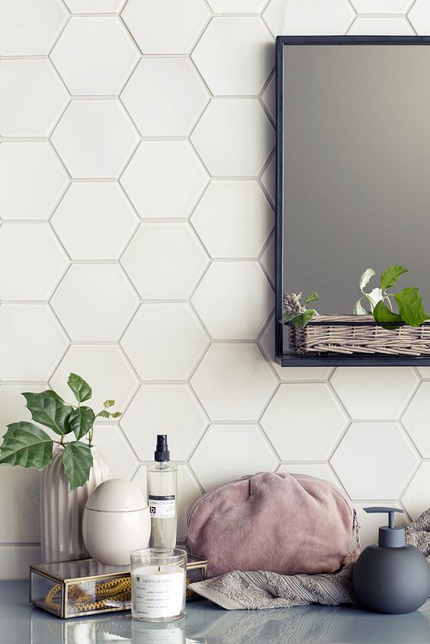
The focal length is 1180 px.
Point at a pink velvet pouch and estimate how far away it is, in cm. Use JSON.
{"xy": [273, 526], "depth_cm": 158.7}
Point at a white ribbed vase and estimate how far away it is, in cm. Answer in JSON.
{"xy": [66, 508], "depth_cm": 159.1}
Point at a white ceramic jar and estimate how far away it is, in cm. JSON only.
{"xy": [116, 522], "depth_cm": 152.3}
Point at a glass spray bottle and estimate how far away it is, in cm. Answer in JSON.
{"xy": [162, 496], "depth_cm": 156.7}
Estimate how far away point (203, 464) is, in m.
1.68
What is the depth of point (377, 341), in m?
1.58
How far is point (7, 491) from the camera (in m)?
1.67
